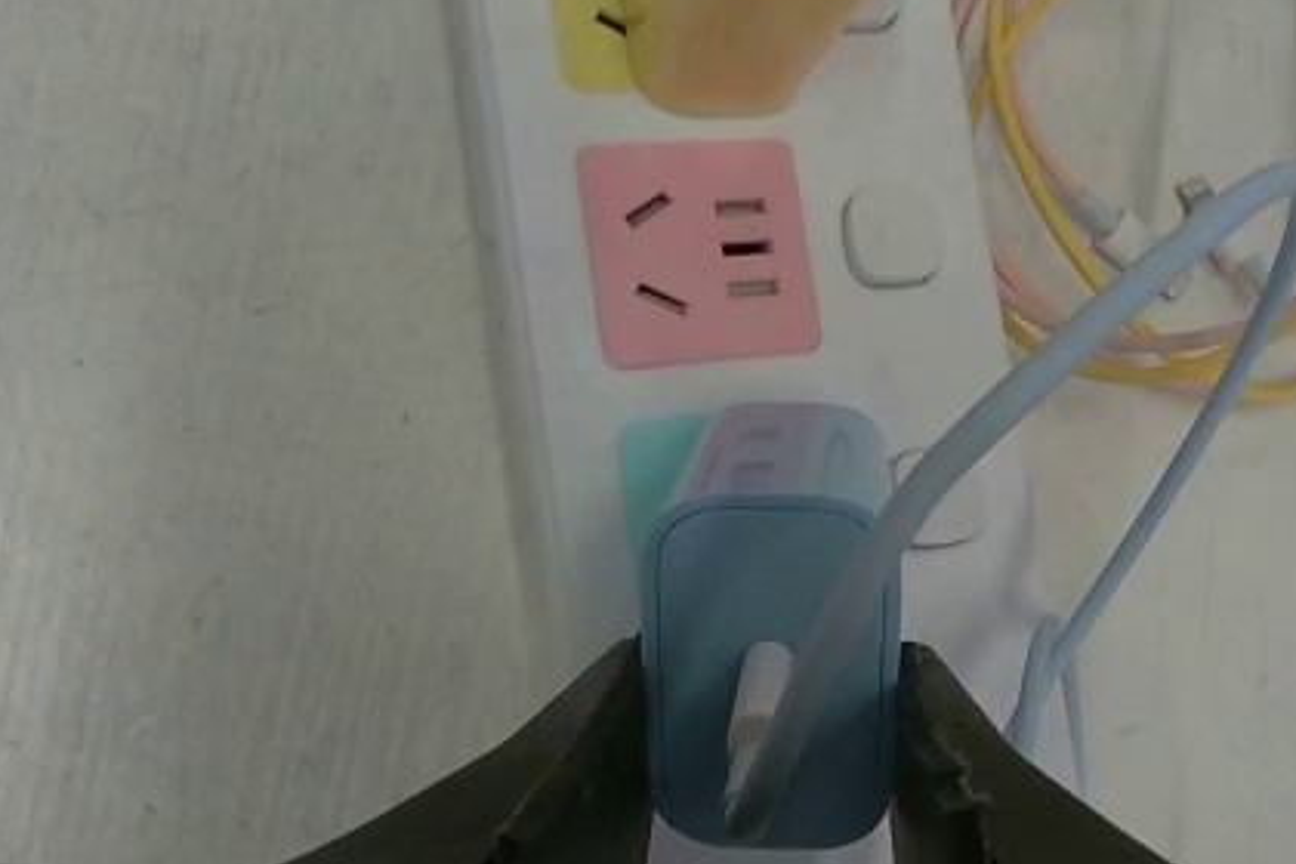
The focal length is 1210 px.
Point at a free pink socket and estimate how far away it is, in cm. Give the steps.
Location: (705, 248)
Opposite edges: (682, 144), (713, 358)
Size in the image = sqrt((713 - 682)^2 + (358 - 144)^2) = 216 px
Real size: about 3.1 cm
Distance from the camera = focal length * real size / size in the image = 1210 * 3.1 / 216 = 17.4 cm
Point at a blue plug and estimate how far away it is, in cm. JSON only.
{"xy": [769, 627], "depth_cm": 13.4}
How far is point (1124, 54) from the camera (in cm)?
24.2
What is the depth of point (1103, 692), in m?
0.230
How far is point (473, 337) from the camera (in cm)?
19.9
